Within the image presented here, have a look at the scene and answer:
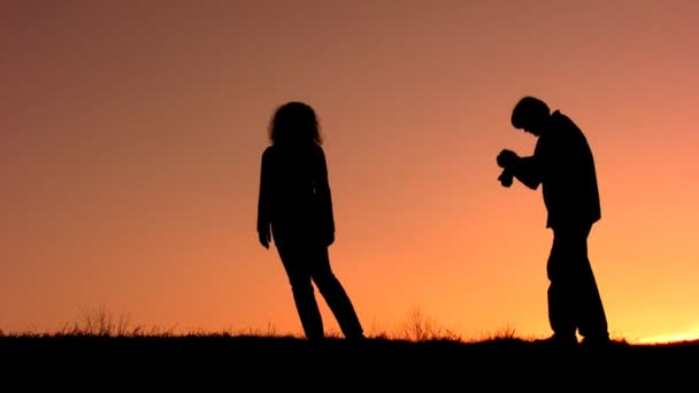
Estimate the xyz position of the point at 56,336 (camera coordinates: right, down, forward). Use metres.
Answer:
(-2.76, 1.32, 8.99)

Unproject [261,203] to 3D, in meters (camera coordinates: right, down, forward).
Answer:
(-0.79, 0.07, 8.60)

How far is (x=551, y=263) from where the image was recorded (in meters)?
8.39

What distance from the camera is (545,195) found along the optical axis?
8.51 m

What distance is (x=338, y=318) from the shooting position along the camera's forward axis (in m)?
8.35

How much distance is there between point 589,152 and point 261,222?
9.76ft

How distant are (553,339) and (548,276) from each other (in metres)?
0.60

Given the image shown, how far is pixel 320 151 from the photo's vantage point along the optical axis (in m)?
8.52

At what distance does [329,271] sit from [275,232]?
60cm

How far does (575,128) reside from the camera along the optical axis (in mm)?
8406

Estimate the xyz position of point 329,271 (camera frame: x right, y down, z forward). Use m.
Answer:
(-0.18, 0.67, 8.45)

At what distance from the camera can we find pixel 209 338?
876 cm

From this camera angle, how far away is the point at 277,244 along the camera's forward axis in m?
8.54

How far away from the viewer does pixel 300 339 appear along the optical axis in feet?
28.2

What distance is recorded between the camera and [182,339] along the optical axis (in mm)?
8531
